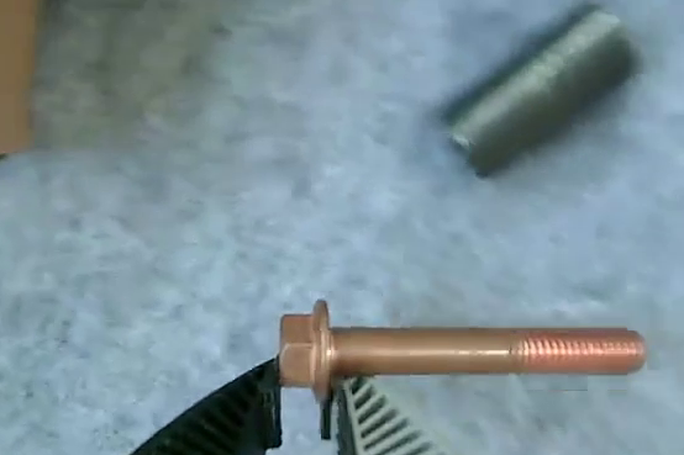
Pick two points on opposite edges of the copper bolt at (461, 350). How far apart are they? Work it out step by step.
Actual size ≈ 7.2 cm
Edge pixels: (280, 350), (645, 350)
Size in pixels = 645 − 280 = 365 px
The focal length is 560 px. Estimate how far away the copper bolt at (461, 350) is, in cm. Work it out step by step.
Depth = focal length × actual size ÷ size in pixels = 560 × 7.2 ÷ 365 = 11.0 cm
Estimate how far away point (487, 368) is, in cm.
11.1
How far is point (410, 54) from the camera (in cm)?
11.1
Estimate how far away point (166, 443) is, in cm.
9.8
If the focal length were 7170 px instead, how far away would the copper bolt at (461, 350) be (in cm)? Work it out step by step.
Depth = focal length × actual size ÷ size in pixels = 7170 × 7.2 ÷ 365 = 141.4 cm
